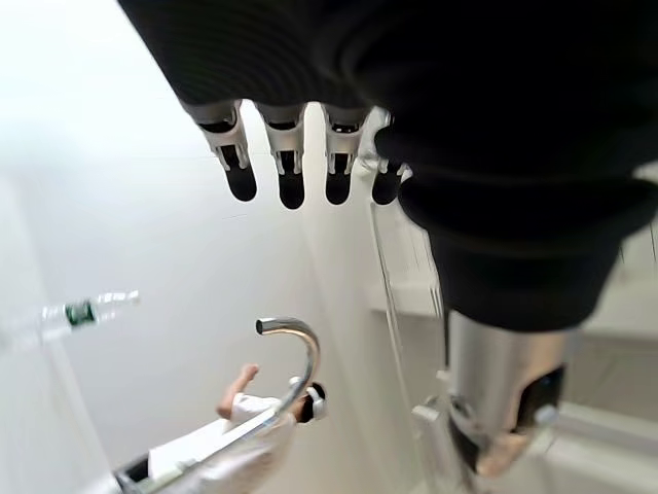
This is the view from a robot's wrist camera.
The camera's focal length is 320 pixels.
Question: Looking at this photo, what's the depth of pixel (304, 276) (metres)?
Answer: ~1.080 m.

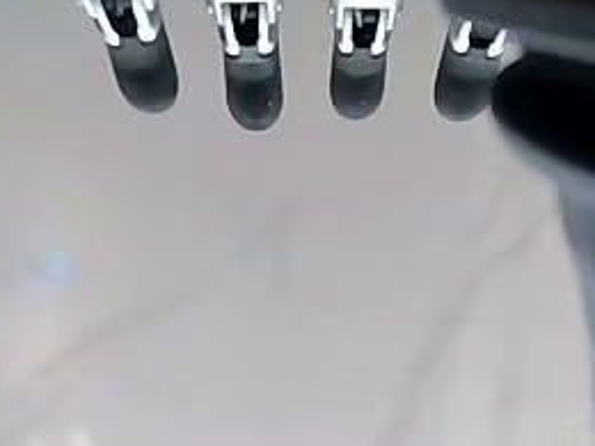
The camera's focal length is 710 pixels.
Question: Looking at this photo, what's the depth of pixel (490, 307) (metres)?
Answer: ~1.105 m.

